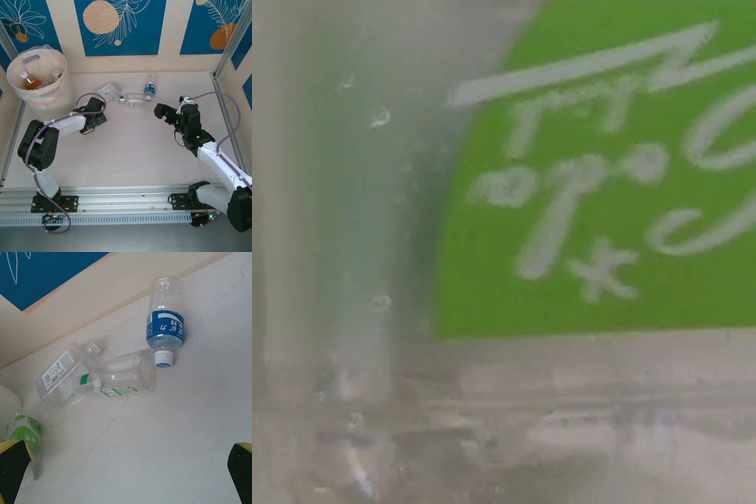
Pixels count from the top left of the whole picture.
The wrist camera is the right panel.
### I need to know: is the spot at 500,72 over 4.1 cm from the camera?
yes

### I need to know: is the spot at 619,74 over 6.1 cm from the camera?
yes

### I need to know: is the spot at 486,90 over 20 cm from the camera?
no

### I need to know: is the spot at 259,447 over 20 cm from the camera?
no

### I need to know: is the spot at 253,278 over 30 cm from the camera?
no

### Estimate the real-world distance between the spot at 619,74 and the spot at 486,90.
1.2 cm

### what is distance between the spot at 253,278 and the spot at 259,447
2.3 cm

